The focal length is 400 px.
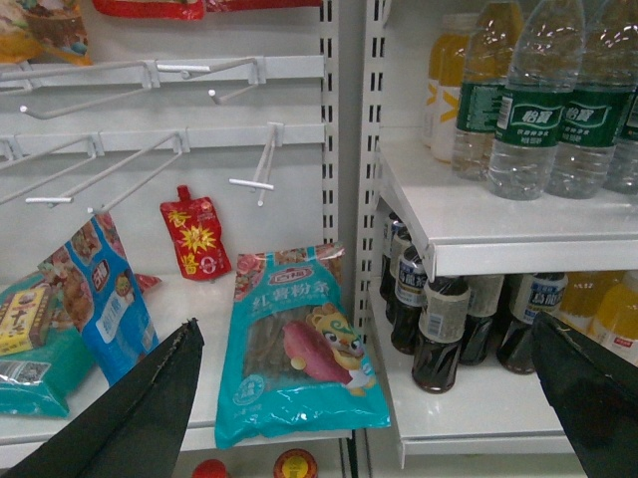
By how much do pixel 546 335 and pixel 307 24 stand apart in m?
0.608

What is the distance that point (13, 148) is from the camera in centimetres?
59.7

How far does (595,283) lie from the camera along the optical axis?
1.841ft

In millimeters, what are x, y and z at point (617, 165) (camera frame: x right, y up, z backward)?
(333, 97, -455)

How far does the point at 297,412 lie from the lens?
46.3cm

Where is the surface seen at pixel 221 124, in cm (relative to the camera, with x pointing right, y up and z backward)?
(-16.6, 19.8, -63.4)

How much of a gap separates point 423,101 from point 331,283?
334mm

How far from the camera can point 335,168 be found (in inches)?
27.82

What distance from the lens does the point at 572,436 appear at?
0.087 metres

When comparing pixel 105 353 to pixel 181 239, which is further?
pixel 181 239

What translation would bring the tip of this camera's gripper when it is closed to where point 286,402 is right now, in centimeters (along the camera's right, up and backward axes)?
(-5.6, -15.8, -37.1)

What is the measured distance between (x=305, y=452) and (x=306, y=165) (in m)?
0.487

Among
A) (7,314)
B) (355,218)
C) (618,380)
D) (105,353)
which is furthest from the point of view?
(355,218)

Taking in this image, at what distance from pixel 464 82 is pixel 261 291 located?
43.2 cm

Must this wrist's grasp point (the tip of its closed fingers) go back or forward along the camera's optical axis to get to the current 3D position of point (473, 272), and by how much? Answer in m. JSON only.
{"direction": "forward", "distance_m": 0.276}

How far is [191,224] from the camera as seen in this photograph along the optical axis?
710mm

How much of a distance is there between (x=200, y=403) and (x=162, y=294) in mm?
270

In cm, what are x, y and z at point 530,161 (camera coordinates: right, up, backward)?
(21.8, 9.5, -42.7)

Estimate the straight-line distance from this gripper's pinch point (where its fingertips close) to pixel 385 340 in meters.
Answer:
0.607

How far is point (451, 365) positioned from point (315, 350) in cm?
19.4

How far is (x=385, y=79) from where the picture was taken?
63.0cm

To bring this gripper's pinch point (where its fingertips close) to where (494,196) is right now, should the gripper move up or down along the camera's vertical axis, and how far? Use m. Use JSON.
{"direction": "up", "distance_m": 0.084}

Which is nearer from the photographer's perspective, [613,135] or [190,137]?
[613,135]

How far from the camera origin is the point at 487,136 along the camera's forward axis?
0.472m

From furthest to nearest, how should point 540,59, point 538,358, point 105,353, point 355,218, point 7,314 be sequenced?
point 355,218, point 7,314, point 105,353, point 540,59, point 538,358

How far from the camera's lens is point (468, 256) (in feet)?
1.224

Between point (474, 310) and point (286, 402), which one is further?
point (474, 310)
